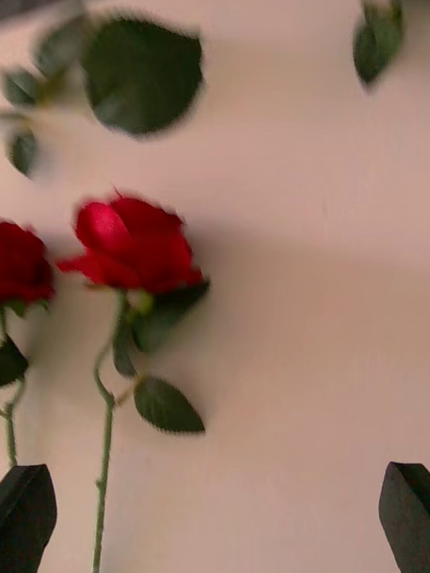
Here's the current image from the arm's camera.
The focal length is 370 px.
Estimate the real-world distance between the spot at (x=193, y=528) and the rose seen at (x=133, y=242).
20.3 cm.
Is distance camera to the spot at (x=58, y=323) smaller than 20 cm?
No.
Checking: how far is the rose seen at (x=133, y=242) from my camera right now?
21.3 cm.
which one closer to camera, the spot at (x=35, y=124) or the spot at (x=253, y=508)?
The spot at (x=253, y=508).
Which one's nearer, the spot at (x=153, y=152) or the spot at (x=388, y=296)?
The spot at (x=388, y=296).
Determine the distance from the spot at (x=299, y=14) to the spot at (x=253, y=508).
36.3 cm.
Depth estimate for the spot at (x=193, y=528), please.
25.5 cm.
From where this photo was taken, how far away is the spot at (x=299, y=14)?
28.4 cm.
